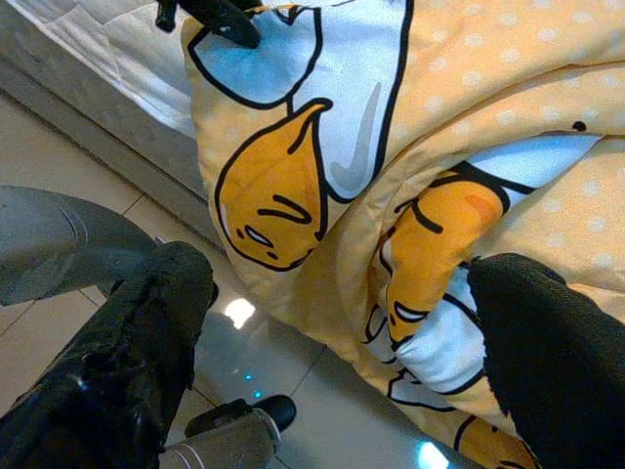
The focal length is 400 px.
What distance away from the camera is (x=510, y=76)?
0.808 feet

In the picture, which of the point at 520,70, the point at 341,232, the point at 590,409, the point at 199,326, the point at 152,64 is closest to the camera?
the point at 590,409

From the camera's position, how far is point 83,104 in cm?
63.2

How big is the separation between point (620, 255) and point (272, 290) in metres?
0.286

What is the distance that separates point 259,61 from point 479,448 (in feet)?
1.651

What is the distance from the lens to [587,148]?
0.874ft

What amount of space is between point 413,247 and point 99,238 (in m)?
0.315

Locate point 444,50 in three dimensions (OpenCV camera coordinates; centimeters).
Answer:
(8.9, -12.1, 26.3)

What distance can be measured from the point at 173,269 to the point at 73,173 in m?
0.980

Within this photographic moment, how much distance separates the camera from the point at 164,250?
0.306 feet

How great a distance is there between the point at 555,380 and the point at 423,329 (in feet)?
0.773

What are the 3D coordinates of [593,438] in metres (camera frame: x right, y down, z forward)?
(0.044, 0.033, 0.062)

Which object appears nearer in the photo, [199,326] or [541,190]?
[199,326]

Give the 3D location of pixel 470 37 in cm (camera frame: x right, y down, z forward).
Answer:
(10.5, -12.8, 26.0)

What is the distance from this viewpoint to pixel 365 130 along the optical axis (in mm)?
271

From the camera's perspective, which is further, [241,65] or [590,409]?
[241,65]

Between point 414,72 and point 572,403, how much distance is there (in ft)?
0.794

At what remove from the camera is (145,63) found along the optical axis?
1.318 ft

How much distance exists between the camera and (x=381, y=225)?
303mm

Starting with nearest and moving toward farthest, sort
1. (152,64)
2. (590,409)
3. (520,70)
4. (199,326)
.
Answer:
(590,409) < (199,326) < (520,70) < (152,64)

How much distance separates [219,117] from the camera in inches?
13.26

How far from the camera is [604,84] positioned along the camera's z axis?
0.828 ft
